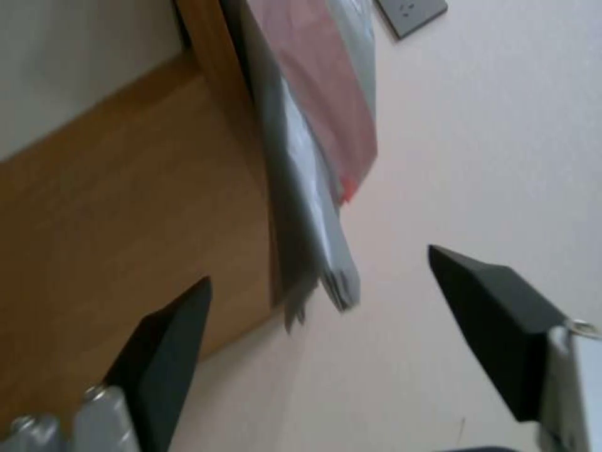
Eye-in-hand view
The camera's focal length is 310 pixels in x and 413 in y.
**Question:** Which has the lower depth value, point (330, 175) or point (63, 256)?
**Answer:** point (330, 175)

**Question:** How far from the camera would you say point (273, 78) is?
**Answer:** about 10.2 cm

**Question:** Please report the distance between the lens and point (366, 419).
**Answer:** about 35.7 cm

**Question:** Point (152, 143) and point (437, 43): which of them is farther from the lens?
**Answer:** point (437, 43)

